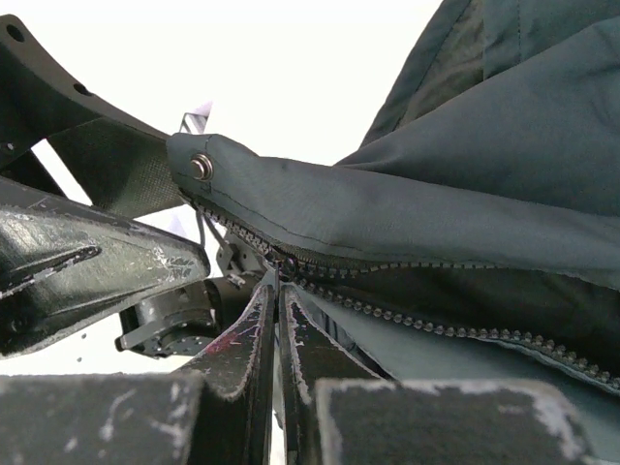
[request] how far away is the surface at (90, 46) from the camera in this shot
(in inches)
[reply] Somewhere near 18.9 in.
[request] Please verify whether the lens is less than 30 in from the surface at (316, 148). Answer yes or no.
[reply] yes
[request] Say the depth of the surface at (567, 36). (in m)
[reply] Depth: 0.224 m.
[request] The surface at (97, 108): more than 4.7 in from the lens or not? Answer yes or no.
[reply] yes
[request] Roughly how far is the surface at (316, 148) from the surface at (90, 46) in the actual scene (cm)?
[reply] 31.4 cm
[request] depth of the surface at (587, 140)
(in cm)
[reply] About 20.3 cm from the camera.
